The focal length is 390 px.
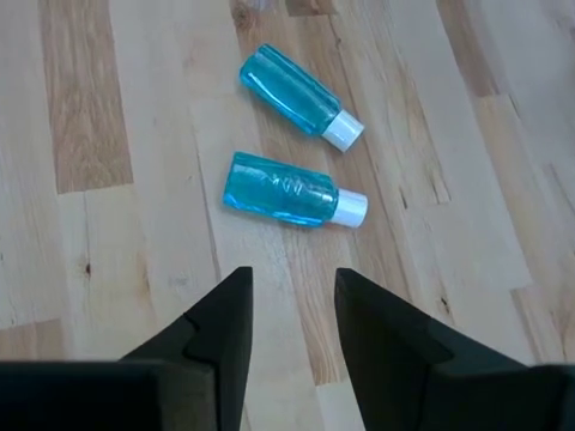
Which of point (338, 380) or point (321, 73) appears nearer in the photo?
point (338, 380)

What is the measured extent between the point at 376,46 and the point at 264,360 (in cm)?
24.8

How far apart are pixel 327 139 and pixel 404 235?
0.085 m

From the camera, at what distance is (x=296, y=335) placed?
24.3 centimetres

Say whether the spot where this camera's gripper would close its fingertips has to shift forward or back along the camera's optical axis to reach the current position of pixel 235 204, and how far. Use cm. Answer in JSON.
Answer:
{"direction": "forward", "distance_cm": 13.4}

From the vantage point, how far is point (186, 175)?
250 millimetres

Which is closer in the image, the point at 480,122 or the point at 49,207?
the point at 49,207

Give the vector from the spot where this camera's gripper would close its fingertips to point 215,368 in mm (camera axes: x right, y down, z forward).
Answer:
(-13, 4, -53)

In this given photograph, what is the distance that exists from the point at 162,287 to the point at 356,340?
170 millimetres

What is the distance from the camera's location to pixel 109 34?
26.1cm

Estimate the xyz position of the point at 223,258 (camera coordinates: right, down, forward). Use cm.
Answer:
(-4.1, 2.7, 24.4)

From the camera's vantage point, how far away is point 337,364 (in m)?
0.245

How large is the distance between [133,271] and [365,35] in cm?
24.8

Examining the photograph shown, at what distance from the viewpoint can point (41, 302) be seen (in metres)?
0.213

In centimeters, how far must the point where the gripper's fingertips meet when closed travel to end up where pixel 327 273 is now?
15.1

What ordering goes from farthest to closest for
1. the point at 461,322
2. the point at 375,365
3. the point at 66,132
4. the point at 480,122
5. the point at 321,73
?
the point at 480,122 → the point at 321,73 → the point at 461,322 → the point at 66,132 → the point at 375,365

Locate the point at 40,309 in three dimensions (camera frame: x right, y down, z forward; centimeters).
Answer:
(-14.2, 5.4, 21.2)

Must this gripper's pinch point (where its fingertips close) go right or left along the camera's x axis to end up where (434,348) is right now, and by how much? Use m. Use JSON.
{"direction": "right", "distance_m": 0.022}

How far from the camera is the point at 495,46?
1.112ft

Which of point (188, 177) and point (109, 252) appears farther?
point (188, 177)

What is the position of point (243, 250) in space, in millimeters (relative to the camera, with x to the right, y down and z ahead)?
(-28, 23, 248)

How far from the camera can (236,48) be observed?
0.922ft

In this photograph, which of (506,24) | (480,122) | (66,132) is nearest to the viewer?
(66,132)

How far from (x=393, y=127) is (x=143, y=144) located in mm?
180

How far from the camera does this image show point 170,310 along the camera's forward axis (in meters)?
0.229

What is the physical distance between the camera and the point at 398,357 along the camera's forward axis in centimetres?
6.9

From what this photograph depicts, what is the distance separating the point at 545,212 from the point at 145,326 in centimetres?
30.0
